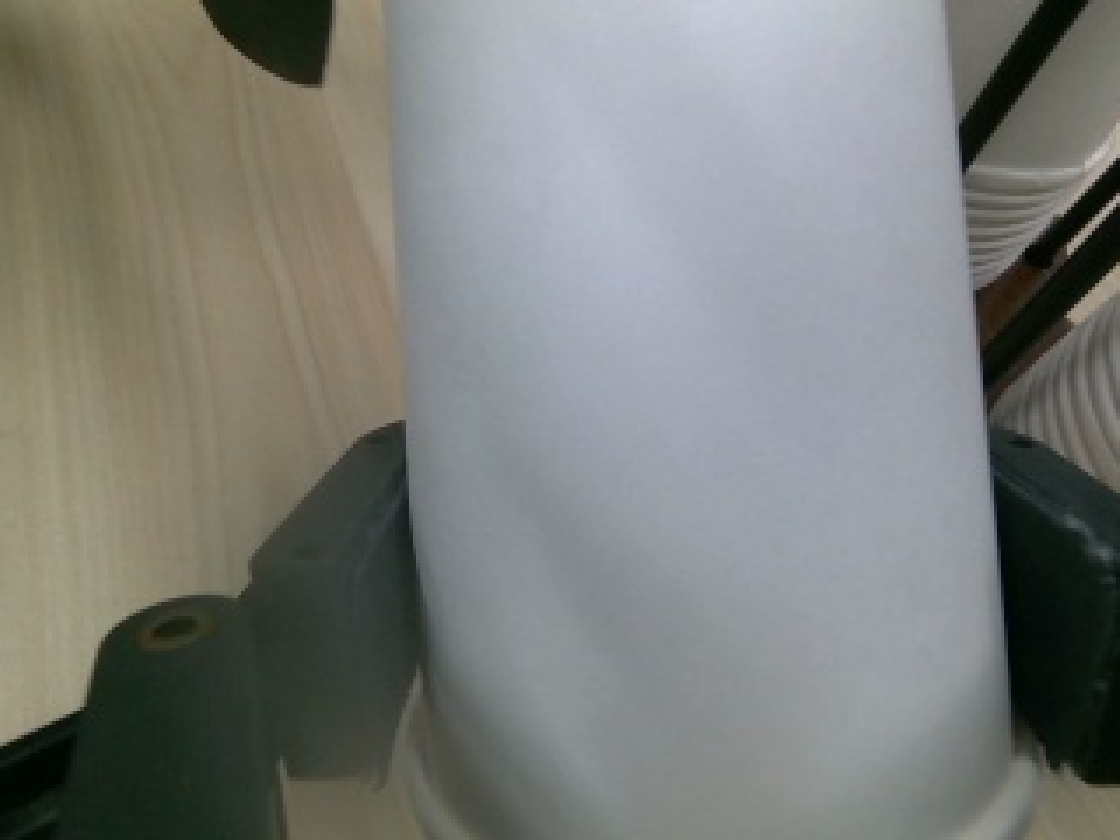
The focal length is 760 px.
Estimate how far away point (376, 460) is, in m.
0.085
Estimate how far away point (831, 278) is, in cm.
6.3
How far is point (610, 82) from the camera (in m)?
0.060
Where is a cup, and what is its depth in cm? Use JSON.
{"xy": [694, 421], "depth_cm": 6.2}
